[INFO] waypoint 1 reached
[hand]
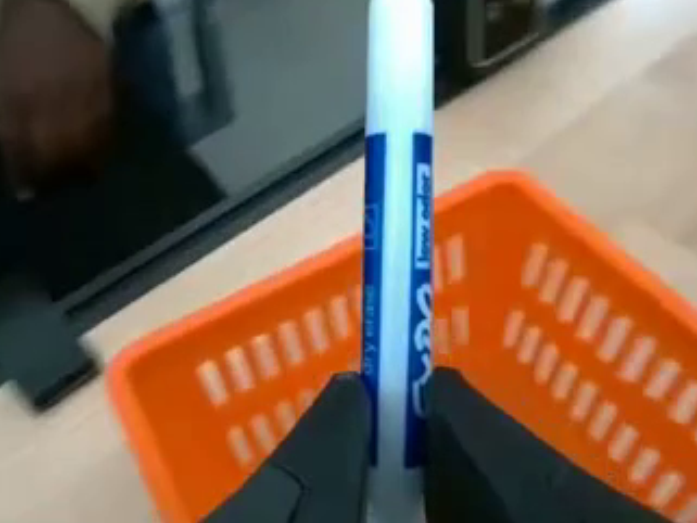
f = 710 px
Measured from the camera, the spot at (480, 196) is 18.8 cm away.
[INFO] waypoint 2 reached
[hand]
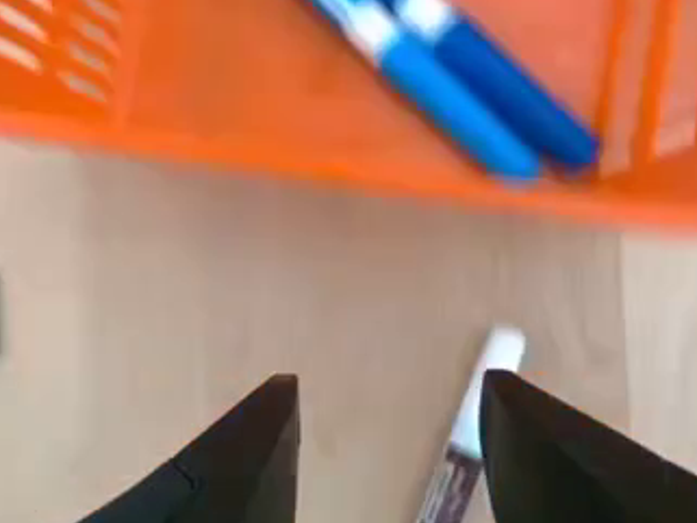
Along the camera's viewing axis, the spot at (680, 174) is 13.6 cm out.
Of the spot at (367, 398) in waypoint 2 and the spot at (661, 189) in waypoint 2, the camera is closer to the spot at (661, 189) in waypoint 2.
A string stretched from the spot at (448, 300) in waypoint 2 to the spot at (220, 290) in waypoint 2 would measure 5.9 cm.
